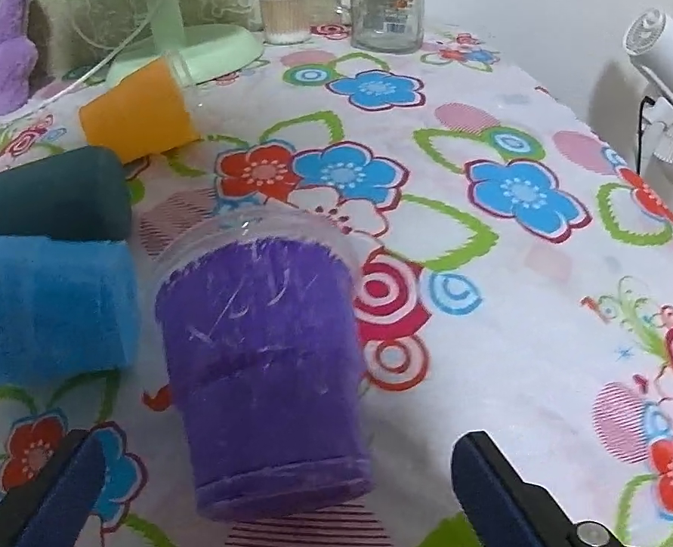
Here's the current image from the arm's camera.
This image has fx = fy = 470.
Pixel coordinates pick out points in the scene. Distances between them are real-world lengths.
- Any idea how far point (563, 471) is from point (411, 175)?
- around 0.193 metres
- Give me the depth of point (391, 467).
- around 0.156 metres
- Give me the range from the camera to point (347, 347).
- around 0.135 metres
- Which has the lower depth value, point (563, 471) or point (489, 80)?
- point (563, 471)
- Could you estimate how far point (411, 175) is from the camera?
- around 0.284 metres
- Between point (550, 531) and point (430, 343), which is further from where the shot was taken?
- point (430, 343)
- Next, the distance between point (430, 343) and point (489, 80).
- around 0.324 metres
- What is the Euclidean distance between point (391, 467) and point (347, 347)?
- around 0.054 metres
